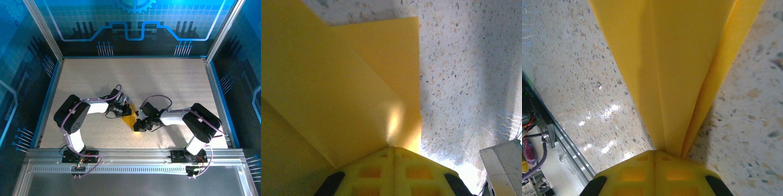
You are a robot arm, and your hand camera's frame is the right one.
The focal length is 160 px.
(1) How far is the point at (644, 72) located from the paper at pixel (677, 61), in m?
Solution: 0.021 m
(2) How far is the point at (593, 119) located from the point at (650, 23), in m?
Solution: 0.104 m
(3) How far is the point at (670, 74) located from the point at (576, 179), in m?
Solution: 0.283 m
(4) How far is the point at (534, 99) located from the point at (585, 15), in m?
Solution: 0.265 m
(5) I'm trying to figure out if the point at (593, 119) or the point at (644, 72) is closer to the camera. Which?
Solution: the point at (644, 72)
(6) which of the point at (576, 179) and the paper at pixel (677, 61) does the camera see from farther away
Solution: the point at (576, 179)
